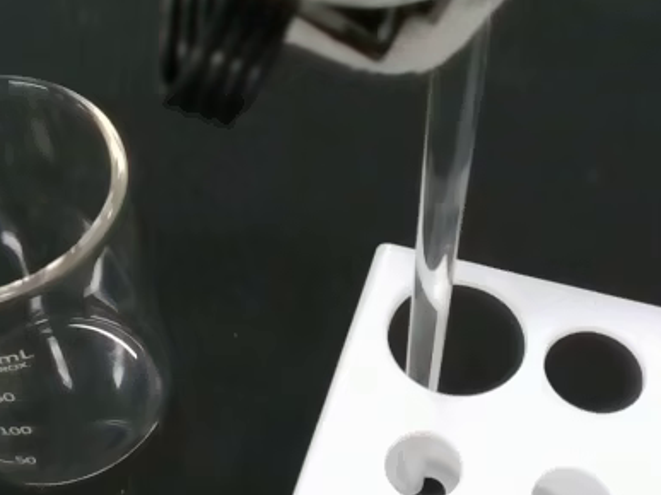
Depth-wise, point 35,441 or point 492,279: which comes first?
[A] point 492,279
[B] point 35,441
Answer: A
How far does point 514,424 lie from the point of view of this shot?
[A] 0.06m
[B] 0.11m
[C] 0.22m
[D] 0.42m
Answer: C
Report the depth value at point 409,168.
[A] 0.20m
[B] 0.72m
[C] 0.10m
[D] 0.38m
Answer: D
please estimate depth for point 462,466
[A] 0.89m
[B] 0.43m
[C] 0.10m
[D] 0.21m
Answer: D
